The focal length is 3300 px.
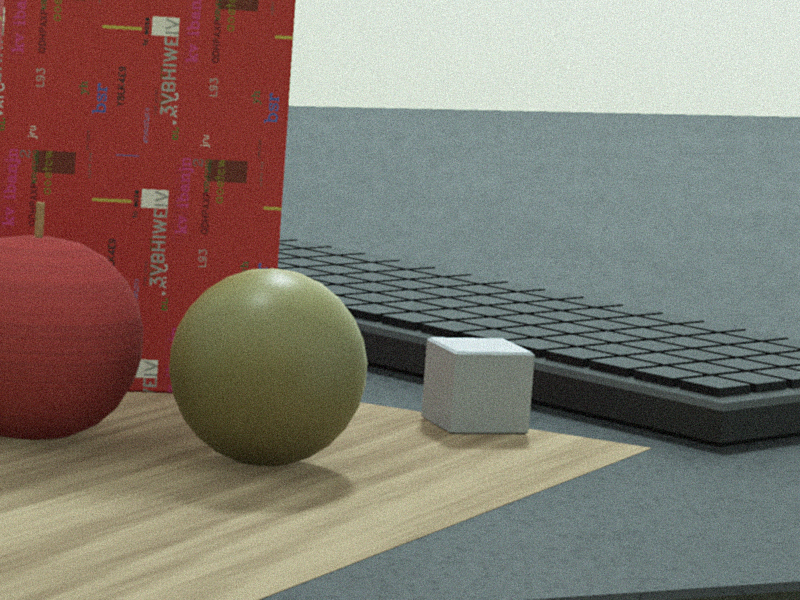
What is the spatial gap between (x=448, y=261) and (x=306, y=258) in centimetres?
15.5

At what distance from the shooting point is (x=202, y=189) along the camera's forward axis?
3.431 feet

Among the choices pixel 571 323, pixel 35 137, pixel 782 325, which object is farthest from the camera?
pixel 782 325

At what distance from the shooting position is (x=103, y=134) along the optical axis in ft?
3.403

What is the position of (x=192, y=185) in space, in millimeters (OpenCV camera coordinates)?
(-66, -36, 1045)

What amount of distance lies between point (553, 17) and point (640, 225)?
2.425m

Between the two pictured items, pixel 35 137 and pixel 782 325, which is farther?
pixel 782 325

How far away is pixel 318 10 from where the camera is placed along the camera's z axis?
4092 millimetres

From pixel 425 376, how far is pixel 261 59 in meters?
0.113

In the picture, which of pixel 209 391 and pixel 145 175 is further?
pixel 145 175

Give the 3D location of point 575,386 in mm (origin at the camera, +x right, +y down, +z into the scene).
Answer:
(57, 28, 1069)

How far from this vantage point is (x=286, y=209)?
5.133 ft

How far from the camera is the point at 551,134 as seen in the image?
2.048 meters

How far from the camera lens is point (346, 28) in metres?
4.084

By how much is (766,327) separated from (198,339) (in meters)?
0.419

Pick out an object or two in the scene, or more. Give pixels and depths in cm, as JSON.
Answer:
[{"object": "block", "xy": [477, 386], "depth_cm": 101.9}]

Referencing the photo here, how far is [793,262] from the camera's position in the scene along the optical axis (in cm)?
150.5

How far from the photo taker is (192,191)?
1.045 metres
